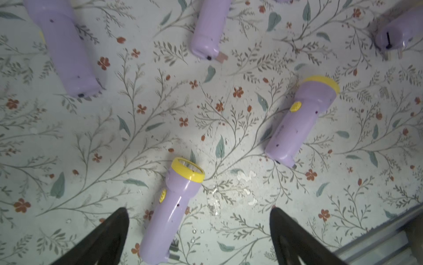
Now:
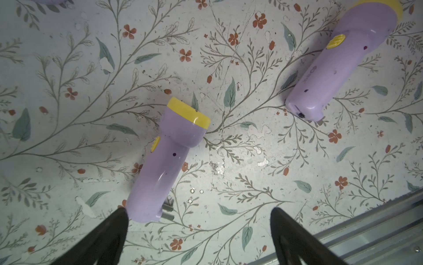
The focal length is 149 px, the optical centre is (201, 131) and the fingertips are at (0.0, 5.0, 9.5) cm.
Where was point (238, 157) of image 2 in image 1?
[231, 199]
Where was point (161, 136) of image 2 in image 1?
[167, 190]
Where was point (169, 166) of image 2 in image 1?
[174, 215]
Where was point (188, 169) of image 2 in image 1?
[189, 212]
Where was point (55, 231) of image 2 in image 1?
out of view
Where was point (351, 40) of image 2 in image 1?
[306, 107]
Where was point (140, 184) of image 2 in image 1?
[151, 231]
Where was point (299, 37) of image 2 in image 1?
[269, 100]
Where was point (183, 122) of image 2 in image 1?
[184, 180]
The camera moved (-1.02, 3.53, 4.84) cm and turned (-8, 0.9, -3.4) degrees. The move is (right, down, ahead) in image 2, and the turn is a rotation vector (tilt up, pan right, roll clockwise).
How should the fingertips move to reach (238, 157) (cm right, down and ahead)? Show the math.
Match in image 1: (231, 199)
Lens distortion: small, but non-square pixels can throw off triangulation
Depth by eye: about 18.7 cm
Right of the camera: about 4.6 cm
Down from the camera: about 3.1 cm
Offset = (right, down, depth) - fingertips = (4.6, 3.1, 18.7) - (0.0, 5.0, 9.5) = (4.6, -1.9, 9.2) cm
Between the fingers? no
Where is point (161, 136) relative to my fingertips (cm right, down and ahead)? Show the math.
Match in image 1: (167, 190)
Lens distortion: small, but non-square pixels can throw off triangulation
Depth by eye: about 14.7 cm
Right of the camera = (x - centre x) * depth / focal length = (161 - 201) * 14.7 / 149 = -3.9 cm
Down from the camera = (y - centre y) * depth / focal length = (136 - 131) * 14.7 / 149 = 0.5 cm
Offset = (right, down, depth) - fingertips = (-3.9, 0.5, 14.7) - (0.0, 5.0, 9.5) = (-3.9, -4.5, 5.2) cm
Between the fingers? no
